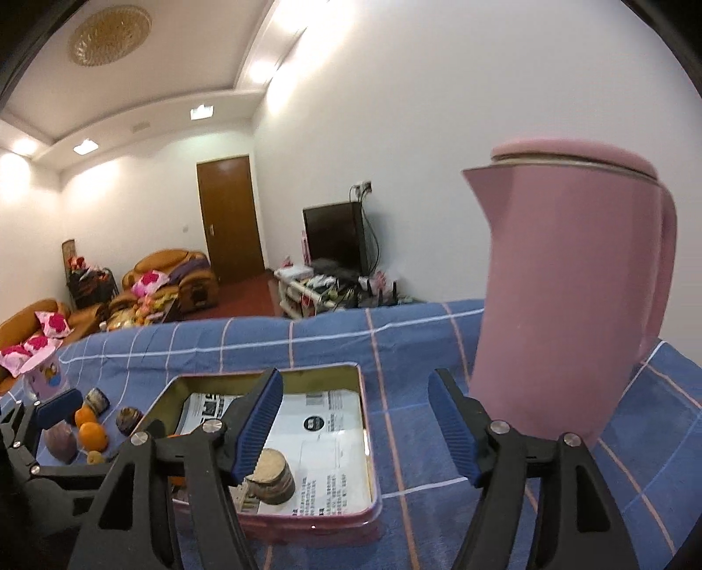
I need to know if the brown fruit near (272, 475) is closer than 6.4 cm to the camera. no
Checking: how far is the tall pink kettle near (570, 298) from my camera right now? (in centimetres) 9.9 cm
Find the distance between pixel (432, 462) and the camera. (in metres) 0.175 m
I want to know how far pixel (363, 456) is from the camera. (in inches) 7.4 in
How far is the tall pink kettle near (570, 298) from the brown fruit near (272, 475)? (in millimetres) 200 mm
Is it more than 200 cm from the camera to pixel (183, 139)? yes
